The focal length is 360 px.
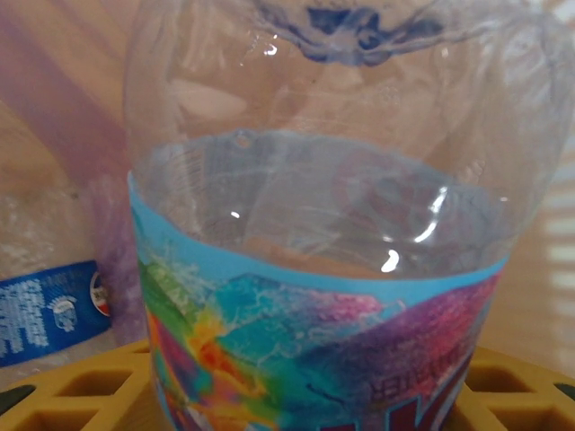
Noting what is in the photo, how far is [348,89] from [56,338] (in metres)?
0.267

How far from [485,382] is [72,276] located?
19.5cm

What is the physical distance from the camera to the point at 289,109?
28.6 cm

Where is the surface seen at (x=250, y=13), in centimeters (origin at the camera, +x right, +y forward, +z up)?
(-2.6, 27.7, 16.0)

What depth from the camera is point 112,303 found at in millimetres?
215

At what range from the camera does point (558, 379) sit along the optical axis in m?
0.063

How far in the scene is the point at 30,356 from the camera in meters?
0.172

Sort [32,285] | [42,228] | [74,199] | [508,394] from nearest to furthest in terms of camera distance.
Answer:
[508,394] < [32,285] < [42,228] < [74,199]

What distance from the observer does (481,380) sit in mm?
71

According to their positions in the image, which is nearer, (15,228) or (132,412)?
(132,412)

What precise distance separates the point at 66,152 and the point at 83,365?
0.538 ft

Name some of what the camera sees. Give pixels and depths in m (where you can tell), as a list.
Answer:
- clear plastic bottle (332, 269)
- blue-labelled bottle (49, 310): 0.177 m

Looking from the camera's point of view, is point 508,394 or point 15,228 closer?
point 508,394

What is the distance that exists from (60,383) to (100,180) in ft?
0.607

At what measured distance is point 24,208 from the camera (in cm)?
20.1

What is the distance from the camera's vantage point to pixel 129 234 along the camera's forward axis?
0.222m

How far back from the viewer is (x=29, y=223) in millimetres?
198

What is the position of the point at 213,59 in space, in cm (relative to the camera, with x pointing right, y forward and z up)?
(-5.4, 27.1, 12.0)
